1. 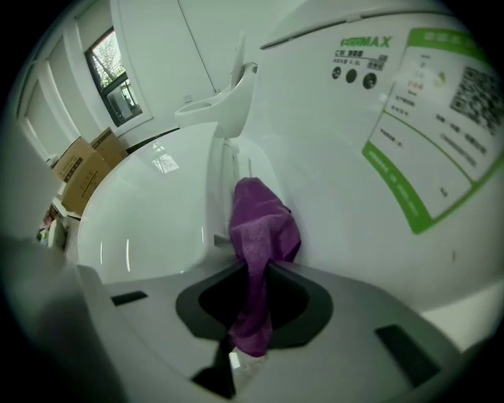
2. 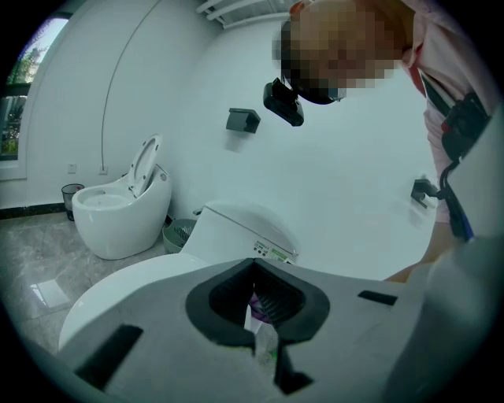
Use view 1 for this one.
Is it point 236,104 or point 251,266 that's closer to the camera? point 251,266
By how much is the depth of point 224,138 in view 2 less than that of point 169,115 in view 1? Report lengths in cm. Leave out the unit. 32.5
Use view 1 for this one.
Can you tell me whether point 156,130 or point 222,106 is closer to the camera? point 222,106
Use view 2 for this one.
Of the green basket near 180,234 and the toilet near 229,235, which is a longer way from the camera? green basket
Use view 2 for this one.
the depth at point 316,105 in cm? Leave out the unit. 50.6
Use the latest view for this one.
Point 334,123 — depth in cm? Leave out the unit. 48.5
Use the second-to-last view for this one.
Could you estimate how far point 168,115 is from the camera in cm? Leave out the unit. 106.5
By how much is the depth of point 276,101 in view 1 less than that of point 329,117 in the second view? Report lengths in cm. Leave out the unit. 34.3
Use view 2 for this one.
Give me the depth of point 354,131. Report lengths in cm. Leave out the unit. 44.7
